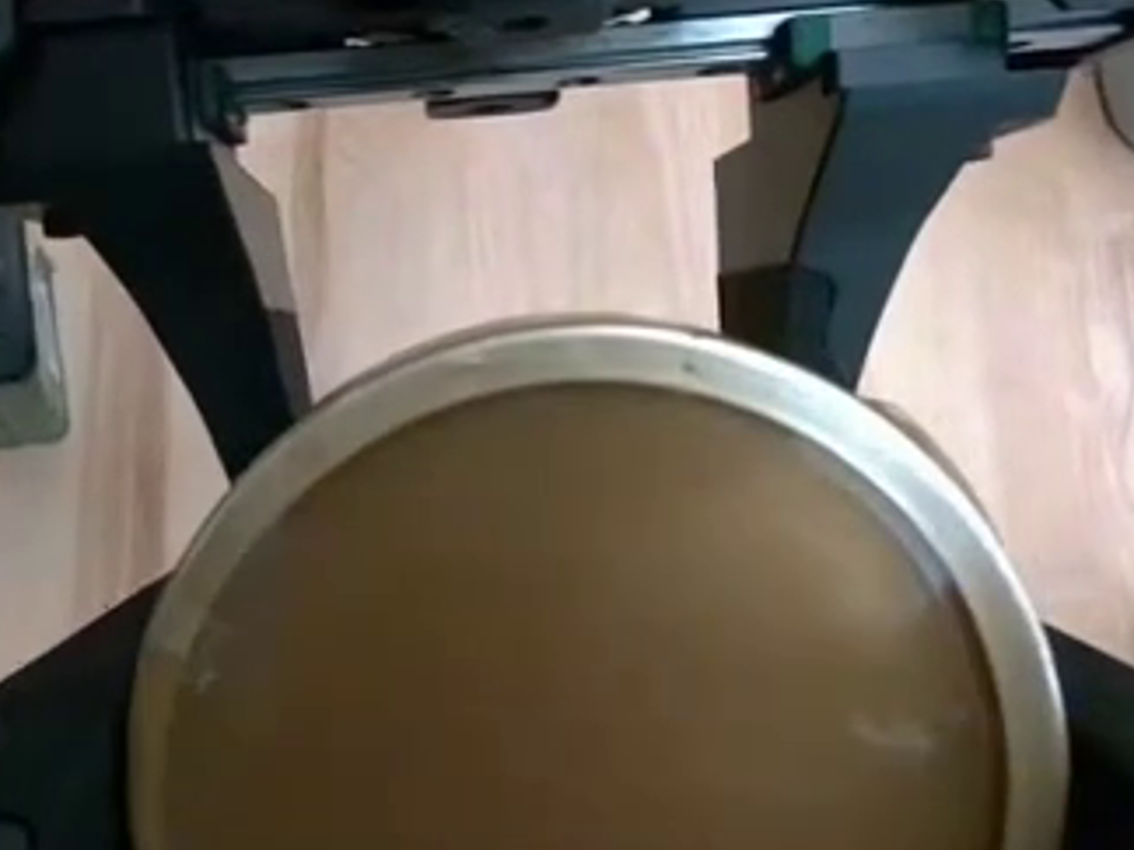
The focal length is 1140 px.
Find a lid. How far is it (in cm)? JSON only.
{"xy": [603, 743], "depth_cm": 7.4}
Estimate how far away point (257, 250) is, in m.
0.15
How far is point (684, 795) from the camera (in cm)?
7.3
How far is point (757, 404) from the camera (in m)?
0.07
